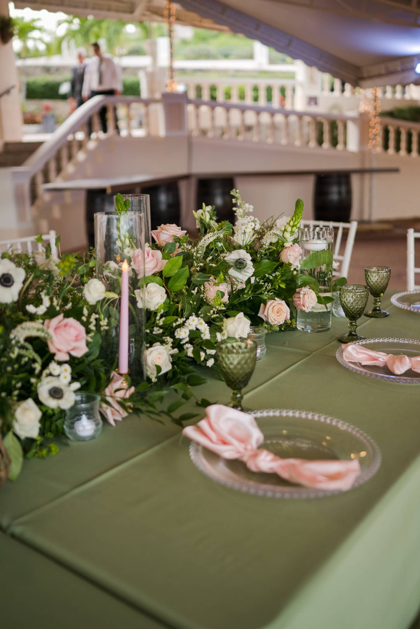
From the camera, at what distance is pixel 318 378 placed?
1.30 m

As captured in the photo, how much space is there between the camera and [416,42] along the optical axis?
6250mm

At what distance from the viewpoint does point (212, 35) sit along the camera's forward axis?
23828 mm

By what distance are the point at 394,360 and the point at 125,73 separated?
24287 millimetres

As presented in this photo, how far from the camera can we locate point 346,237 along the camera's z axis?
7832mm

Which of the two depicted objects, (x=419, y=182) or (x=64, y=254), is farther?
(x=419, y=182)

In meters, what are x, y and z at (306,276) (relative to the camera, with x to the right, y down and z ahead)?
(0.27, -0.11, 1.62)

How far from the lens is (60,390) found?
926 mm

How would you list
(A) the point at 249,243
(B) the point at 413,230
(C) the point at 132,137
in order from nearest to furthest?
(A) the point at 249,243 → (B) the point at 413,230 → (C) the point at 132,137

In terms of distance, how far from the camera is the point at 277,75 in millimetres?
21953

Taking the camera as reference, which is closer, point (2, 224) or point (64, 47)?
point (2, 224)

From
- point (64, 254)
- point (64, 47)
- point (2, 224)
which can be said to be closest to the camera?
point (64, 254)

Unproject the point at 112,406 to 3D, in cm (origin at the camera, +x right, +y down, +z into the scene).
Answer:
(-18, 17, 106)

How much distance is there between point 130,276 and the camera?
1.08 m

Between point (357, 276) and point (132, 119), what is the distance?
10.7 metres

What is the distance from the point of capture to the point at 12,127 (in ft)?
31.3

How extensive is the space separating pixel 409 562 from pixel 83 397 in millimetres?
615

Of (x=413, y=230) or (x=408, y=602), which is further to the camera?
(x=413, y=230)

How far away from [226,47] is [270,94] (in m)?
6.34

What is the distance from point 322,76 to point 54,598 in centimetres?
1560

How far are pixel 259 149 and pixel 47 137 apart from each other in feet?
15.2

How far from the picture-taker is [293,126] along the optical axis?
35.8ft

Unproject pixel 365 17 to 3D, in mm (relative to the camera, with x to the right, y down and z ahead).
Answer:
(1556, -2974, 5832)
